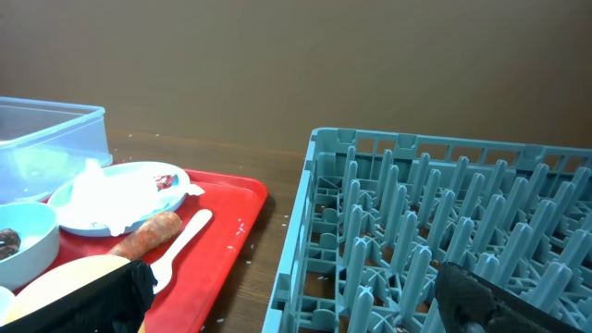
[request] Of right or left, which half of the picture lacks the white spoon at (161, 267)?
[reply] Right.
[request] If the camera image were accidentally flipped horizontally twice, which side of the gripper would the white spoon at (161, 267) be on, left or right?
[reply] Left.
